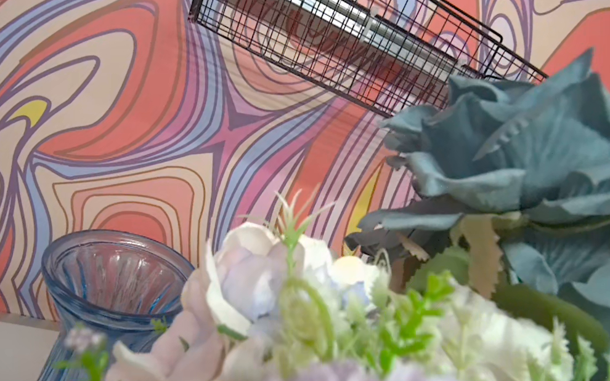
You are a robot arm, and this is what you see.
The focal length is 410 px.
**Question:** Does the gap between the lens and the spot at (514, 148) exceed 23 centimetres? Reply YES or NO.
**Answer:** NO

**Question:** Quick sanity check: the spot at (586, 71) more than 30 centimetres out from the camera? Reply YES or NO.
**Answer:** NO

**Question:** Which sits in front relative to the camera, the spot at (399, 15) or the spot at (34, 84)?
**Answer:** the spot at (34, 84)

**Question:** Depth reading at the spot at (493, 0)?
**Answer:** roughly 58.7 centimetres

